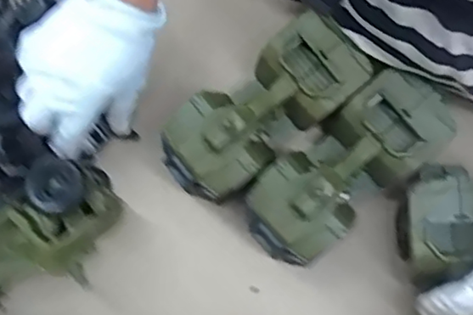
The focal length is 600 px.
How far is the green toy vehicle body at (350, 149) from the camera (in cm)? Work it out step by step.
Endpoints: (260, 244), (438, 92)
Real span ≈ 19.6 cm
Span in the image = √((438 − 260)² + (244 − 92)²) = 234 px
Depth = focal length × real span ÷ span in the image = 600 × 19.6 ÷ 234 = 50.3 cm
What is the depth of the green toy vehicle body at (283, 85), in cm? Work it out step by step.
Endpoints: (176, 180), (346, 37)
Real span ≈ 18.9 cm
Span in the image = √((346 − 176)² + (180 − 37)²) = 222 px
Depth = focal length × real span ÷ span in the image = 600 × 18.9 ÷ 222 = 51.1 cm
